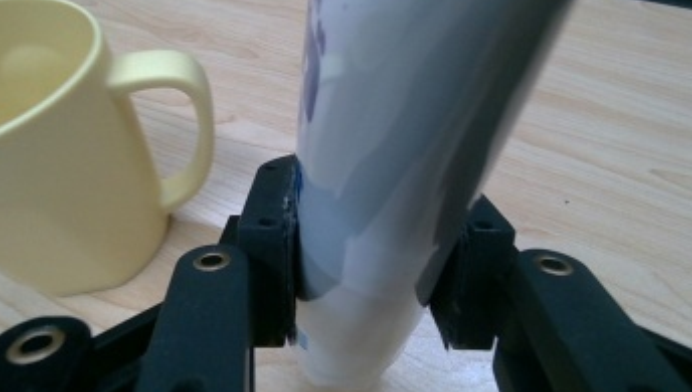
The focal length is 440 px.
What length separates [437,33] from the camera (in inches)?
1.74

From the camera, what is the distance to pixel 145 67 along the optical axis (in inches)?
5.63

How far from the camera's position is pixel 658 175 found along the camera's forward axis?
231 mm

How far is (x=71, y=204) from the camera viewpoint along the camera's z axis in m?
0.143

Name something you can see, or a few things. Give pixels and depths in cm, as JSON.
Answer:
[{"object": "white tube", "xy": [399, 139], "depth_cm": 5.4}]

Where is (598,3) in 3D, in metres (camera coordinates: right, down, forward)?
(0.187, -0.144, 0.328)

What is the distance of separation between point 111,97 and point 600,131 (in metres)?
0.245

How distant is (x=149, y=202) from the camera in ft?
0.600

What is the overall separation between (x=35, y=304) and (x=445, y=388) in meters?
0.178

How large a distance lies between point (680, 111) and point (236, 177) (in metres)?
0.255

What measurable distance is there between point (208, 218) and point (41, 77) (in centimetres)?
9.4

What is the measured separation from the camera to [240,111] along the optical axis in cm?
26.0

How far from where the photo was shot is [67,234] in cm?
15.2

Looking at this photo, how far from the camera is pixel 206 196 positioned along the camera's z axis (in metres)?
0.222

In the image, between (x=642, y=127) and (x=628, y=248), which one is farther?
(x=642, y=127)

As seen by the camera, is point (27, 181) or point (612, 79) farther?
point (612, 79)

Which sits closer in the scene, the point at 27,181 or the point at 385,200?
the point at 385,200

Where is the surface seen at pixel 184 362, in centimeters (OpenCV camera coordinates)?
(-1.9, 2.0, 5.1)
